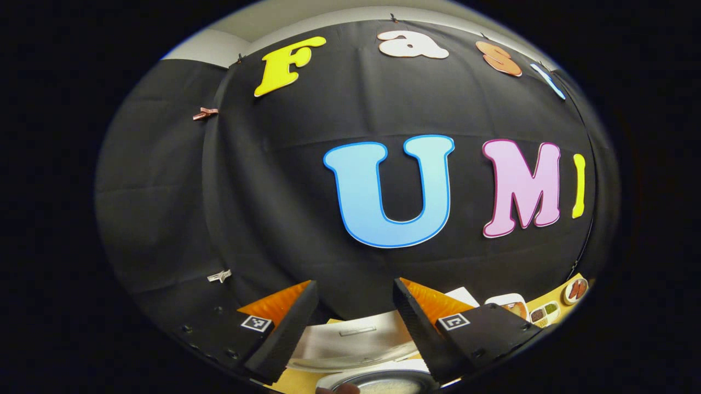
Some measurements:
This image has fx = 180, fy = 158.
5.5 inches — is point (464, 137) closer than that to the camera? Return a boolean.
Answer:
false
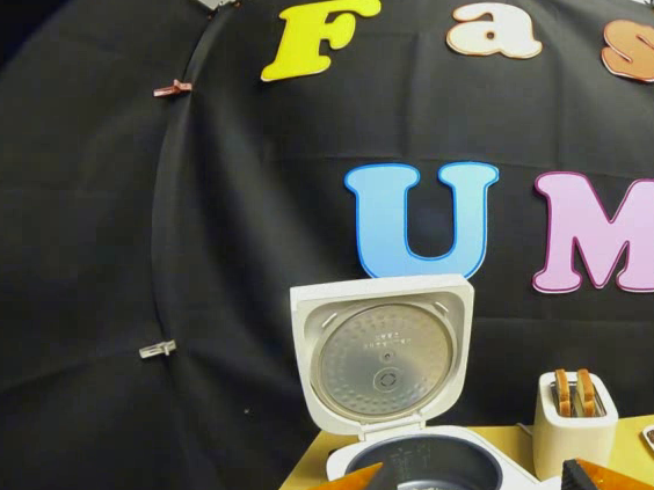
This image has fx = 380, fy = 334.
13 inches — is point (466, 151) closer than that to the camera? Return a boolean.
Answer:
false
